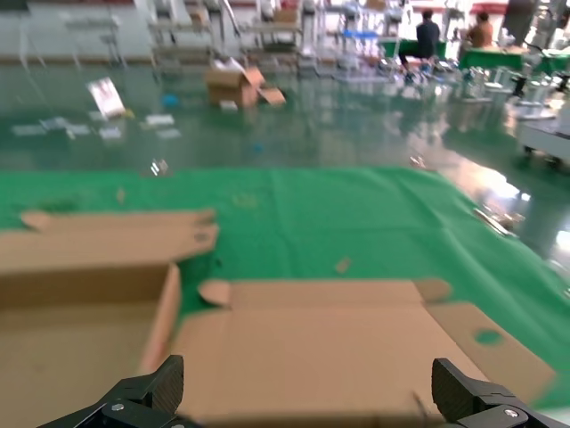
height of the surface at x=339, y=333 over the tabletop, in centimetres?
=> ~2.2 cm.
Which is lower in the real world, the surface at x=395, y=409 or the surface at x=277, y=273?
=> The surface at x=277, y=273.
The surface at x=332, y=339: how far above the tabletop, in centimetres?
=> ~2.5 cm.
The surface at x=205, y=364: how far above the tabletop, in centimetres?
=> ~3.1 cm.
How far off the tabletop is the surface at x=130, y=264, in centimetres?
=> ~4.7 cm.
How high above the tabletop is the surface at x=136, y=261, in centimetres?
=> ~4.9 cm.
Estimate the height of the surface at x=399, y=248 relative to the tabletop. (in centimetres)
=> ~0.0 cm.
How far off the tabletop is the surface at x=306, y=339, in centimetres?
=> ~2.4 cm.
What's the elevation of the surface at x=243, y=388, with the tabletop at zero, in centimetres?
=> ~4.2 cm.
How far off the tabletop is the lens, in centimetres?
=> ~29.5 cm.
